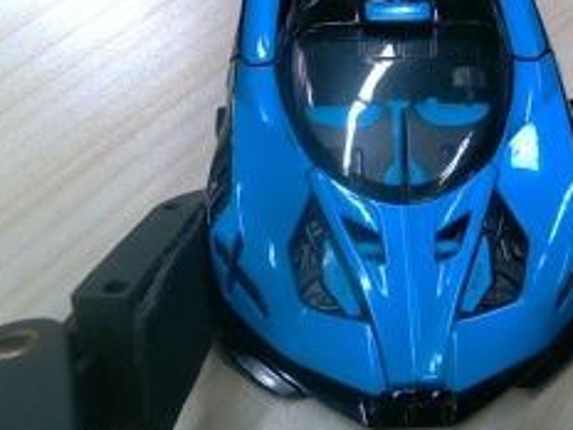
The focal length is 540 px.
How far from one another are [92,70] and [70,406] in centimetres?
10.6

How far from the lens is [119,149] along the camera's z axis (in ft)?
0.420

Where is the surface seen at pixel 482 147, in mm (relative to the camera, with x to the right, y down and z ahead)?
(30, -10, 78)

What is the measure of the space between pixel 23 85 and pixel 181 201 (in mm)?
76

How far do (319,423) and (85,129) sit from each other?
86 millimetres

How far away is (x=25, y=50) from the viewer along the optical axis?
0.476 feet

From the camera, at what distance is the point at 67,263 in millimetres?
116

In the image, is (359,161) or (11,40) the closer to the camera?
(359,161)

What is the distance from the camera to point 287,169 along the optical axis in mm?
82

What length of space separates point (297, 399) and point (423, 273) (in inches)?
1.47

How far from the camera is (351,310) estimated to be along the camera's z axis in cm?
7.6

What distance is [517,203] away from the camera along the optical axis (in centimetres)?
7.6

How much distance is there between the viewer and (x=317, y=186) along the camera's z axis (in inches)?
3.14

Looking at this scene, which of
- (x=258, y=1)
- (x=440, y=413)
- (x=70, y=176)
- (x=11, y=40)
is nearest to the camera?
(x=440, y=413)

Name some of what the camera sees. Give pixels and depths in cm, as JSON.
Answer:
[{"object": "car", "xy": [401, 176], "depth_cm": 7.8}]

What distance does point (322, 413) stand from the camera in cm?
9.6

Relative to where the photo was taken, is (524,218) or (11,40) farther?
(11,40)

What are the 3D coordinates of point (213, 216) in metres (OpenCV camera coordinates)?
(-0.011, 0.000, 0.083)
